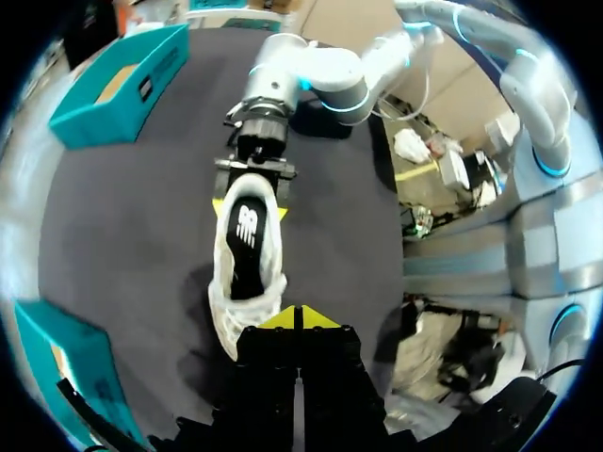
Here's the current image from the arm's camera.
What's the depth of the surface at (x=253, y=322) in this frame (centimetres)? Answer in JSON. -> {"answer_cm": 22.3}
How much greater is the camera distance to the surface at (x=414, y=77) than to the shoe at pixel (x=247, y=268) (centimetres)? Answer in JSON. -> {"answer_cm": 109.2}
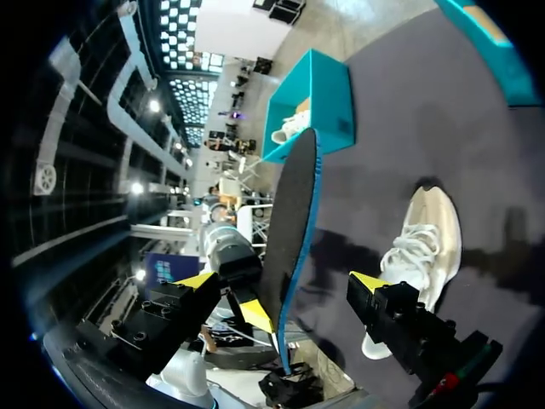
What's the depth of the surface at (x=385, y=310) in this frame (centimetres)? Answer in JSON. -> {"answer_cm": 6.0}
